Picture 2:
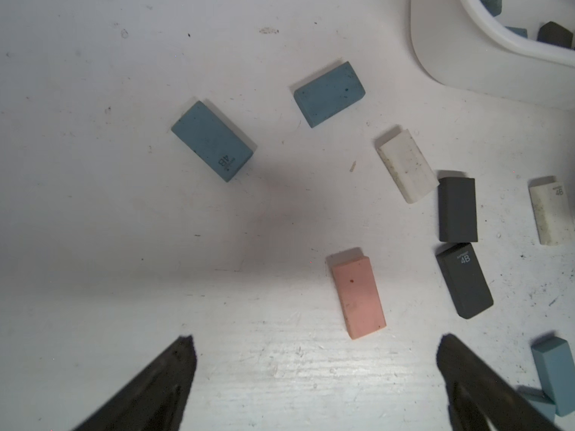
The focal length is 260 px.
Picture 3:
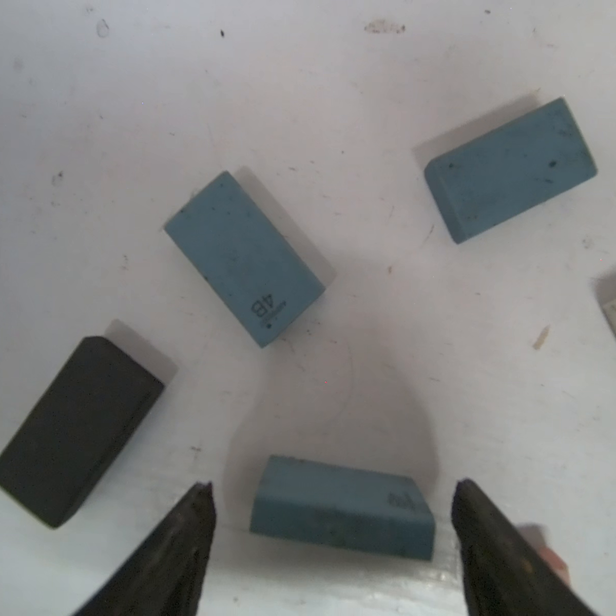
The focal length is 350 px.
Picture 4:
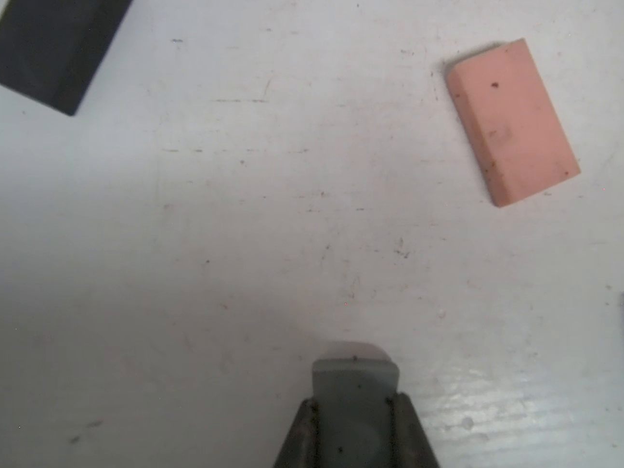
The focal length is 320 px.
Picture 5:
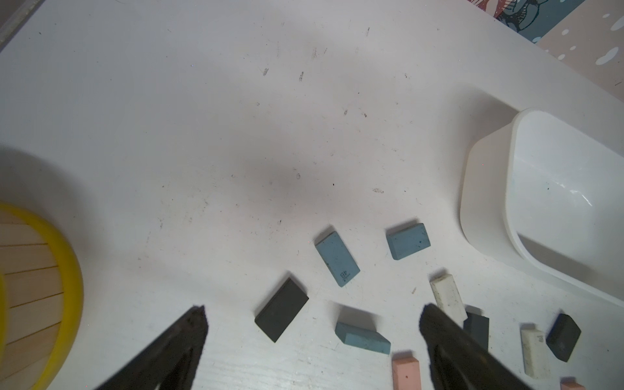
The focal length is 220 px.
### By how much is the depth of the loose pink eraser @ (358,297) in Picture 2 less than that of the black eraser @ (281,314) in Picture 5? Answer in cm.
2.9 centimetres

